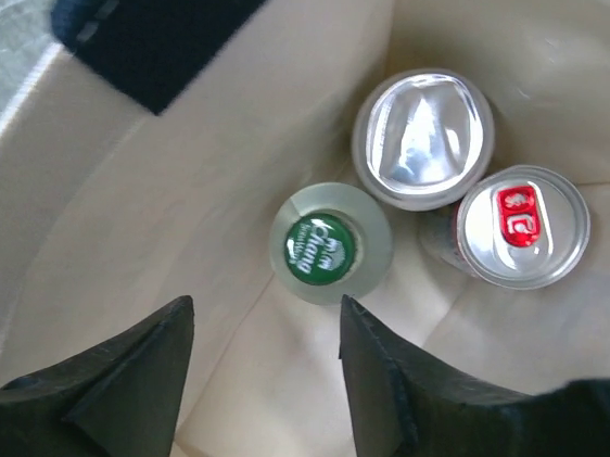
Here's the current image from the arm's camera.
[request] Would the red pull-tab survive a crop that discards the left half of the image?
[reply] yes
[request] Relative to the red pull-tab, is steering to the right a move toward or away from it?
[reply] toward
